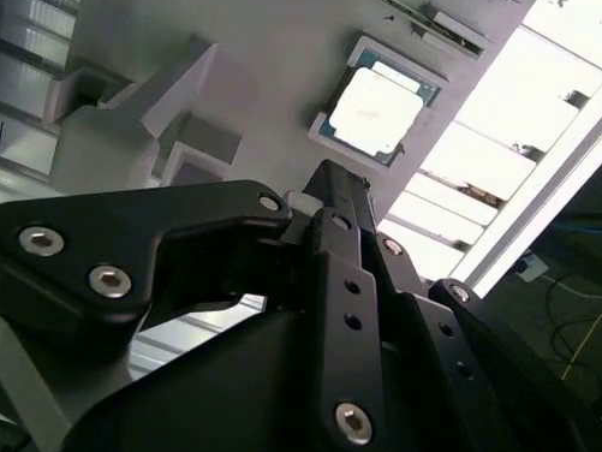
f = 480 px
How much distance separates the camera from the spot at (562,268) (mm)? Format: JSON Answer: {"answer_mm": 1350}
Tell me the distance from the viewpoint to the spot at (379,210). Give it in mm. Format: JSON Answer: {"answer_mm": 320}
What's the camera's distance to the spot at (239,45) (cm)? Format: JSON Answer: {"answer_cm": 26.4}
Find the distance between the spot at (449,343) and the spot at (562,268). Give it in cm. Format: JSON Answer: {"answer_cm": 145.4}
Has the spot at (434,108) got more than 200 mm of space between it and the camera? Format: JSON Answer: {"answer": true}
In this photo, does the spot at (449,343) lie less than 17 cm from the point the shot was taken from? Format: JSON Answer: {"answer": true}
